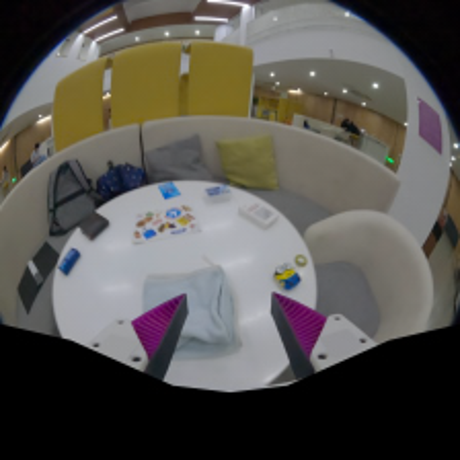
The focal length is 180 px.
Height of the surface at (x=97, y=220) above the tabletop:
0.02m
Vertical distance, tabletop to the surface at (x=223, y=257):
0.00m
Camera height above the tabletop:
0.37m
